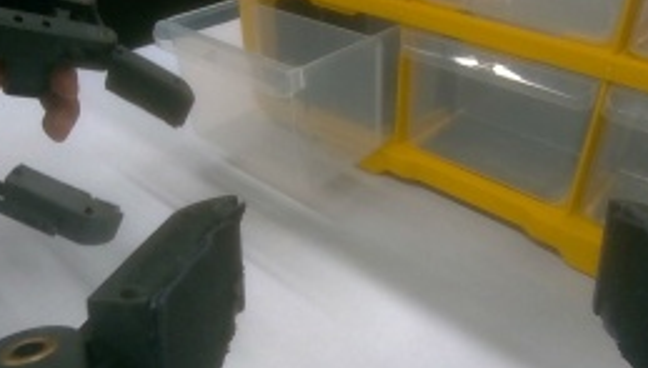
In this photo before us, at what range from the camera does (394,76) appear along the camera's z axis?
1.111 ft

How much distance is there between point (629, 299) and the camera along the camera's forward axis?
0.086 m

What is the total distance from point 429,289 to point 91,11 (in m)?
0.211

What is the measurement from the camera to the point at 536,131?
0.292 metres

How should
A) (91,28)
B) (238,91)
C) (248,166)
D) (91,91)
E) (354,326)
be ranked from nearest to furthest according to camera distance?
(91,28)
(354,326)
(238,91)
(248,166)
(91,91)

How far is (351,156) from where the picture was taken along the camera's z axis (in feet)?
1.111

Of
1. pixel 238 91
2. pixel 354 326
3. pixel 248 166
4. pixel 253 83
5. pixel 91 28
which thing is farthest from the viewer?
pixel 248 166

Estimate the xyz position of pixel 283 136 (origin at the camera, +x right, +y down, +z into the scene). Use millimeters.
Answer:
(-21, -27, 309)

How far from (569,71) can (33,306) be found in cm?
29.1

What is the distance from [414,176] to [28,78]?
0.219m

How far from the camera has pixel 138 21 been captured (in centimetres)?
60.3

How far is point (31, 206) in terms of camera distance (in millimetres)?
199

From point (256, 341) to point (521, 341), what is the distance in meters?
0.127

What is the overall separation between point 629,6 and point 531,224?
4.96 inches

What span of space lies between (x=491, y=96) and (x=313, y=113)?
0.101 metres

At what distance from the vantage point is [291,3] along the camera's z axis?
0.385 metres

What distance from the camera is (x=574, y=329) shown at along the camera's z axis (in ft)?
0.852

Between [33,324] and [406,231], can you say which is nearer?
[33,324]

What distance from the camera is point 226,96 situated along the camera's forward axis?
329 millimetres

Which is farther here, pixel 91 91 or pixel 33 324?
pixel 91 91

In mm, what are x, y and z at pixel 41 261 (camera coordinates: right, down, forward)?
(-154, 43, 311)

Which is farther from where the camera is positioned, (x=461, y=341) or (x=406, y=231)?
(x=406, y=231)

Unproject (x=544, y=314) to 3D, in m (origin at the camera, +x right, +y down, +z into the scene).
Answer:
(0.113, 0.066, 0.268)
